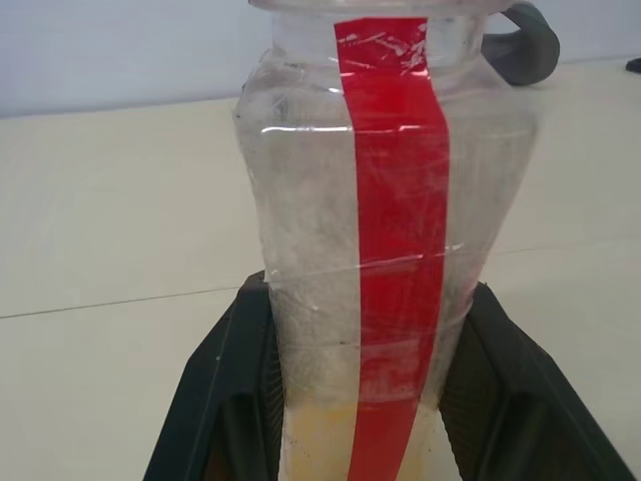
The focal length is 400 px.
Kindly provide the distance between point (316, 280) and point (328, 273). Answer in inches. 0.1
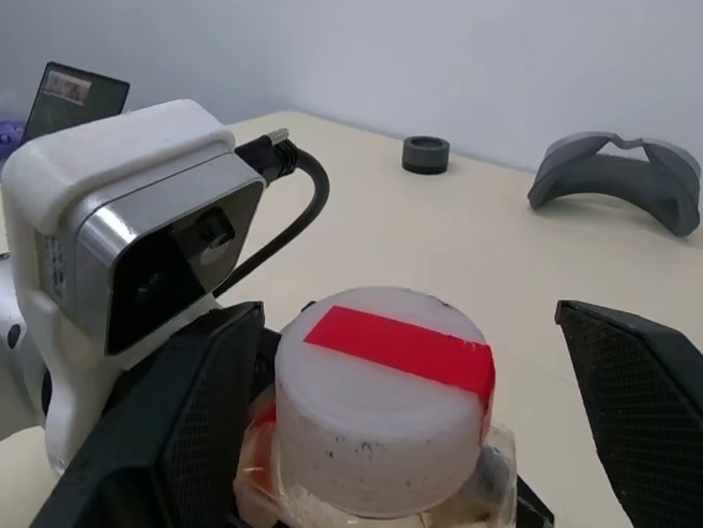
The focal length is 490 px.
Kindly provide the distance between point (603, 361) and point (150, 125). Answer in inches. 4.0
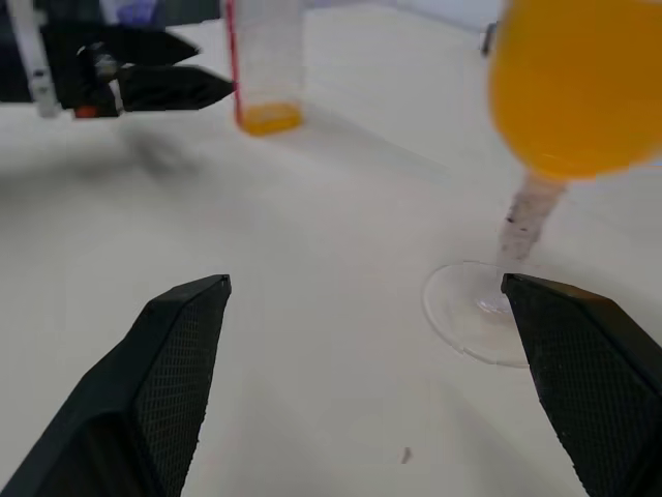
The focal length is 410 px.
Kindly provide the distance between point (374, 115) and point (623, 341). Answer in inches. 13.6
